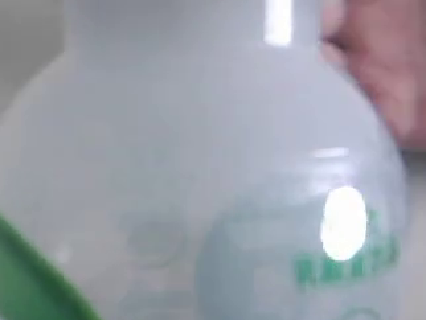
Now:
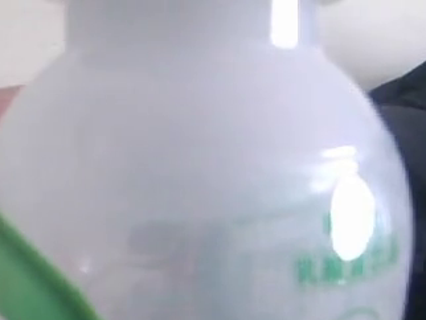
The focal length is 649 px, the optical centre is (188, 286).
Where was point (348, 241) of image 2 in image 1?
moved
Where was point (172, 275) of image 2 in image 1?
moved
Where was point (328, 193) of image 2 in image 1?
moved
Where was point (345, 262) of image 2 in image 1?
moved
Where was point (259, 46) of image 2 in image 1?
moved
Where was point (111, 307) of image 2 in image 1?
moved
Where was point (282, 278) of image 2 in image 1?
moved
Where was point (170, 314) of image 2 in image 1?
moved
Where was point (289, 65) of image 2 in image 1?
moved
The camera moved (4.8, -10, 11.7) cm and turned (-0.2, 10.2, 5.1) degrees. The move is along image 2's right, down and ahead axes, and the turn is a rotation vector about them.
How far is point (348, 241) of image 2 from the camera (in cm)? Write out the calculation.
In image 1: it moved, so can't triangulate
Depth by eye: about 7.6 cm
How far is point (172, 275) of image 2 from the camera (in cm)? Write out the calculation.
In image 1: it moved, so can't triangulate
Depth by eye: about 7.1 cm
